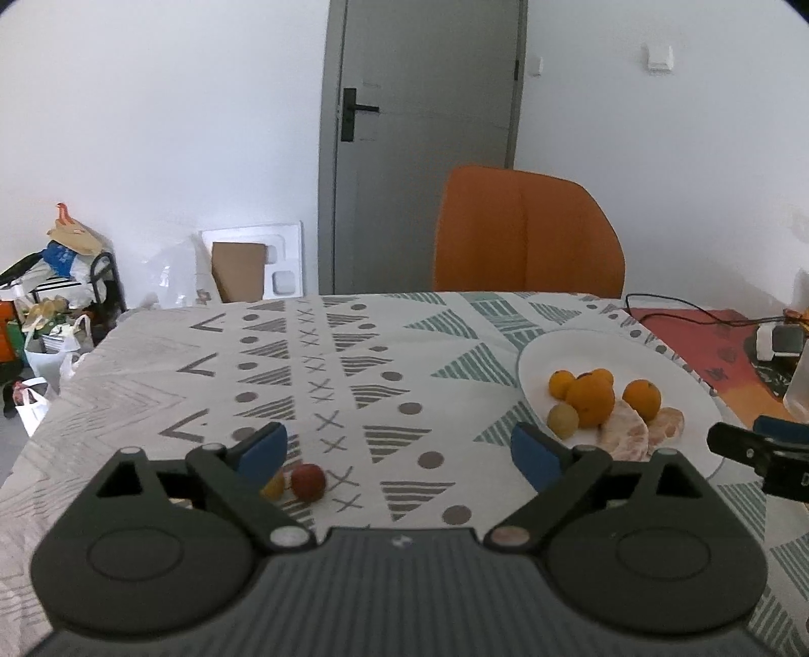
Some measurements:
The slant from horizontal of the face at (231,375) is 0°.
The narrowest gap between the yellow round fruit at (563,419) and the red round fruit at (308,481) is 0.17 m.
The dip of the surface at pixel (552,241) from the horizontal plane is 70°.
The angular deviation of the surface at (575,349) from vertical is 55°.
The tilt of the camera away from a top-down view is 60°.
